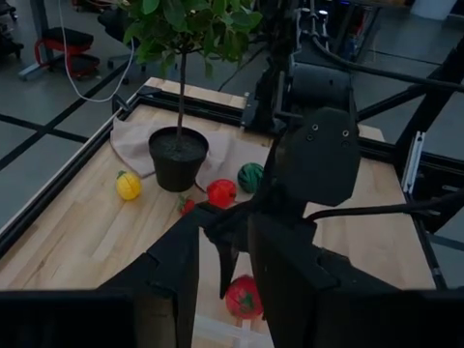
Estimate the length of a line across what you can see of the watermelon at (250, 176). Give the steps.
Real span ≈ 6.3 cm
Edges: (250, 162), (250, 192)
Apparent span = 192 − 162 = 30 px
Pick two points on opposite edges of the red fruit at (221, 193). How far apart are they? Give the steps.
Real span ≈ 5.7 cm
Edges: (207, 193), (236, 193)
Apparent span = 236 − 207 = 29 px
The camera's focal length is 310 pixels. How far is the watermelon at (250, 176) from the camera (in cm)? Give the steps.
Distance from the camera = focal length × real span ÷ apparent span = 310 × 6.3 ÷ 30 = 65.1 cm
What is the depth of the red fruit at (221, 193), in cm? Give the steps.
Distance from the camera = focal length × real span ÷ apparent span = 310 × 5.7 ÷ 29 = 60.9 cm
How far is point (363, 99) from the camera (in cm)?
295.9
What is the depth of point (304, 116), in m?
0.308
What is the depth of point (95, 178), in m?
0.663
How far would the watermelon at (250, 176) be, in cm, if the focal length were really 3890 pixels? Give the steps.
Distance from the camera = focal length × real span ÷ apparent span = 3890 × 6.3 ÷ 30 = 816.9 cm
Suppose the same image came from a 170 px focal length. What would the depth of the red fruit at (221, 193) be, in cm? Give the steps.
Distance from the camera = focal length × real span ÷ apparent span = 170 × 5.7 ÷ 29 = 33.4 cm
